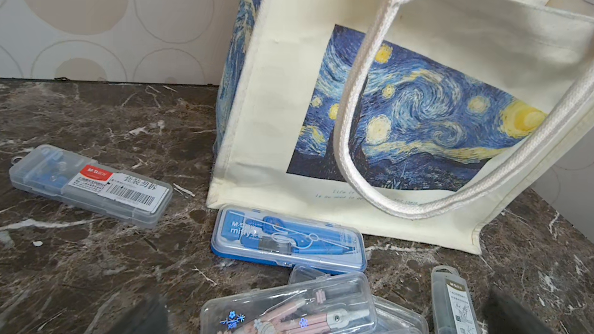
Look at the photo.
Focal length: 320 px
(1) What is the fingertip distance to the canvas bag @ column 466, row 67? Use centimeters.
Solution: 24.1 centimeters.
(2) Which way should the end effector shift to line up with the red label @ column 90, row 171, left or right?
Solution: The answer is left.
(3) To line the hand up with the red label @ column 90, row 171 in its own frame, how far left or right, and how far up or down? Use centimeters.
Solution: It's 21.7 centimeters left and 7.5 centimeters down in the gripper's frame.
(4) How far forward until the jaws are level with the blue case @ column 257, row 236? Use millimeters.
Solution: 170 millimeters ahead.
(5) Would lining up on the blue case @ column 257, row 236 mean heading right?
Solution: no
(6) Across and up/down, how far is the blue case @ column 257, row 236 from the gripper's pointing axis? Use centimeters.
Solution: To line the gripper up with the blue case @ column 257, row 236 in its own frame, it should move 6.5 centimeters left and 13.5 centimeters down.
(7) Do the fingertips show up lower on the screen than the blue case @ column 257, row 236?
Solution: Yes.
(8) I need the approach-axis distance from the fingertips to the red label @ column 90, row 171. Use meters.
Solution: Estimated 0.185 meters.
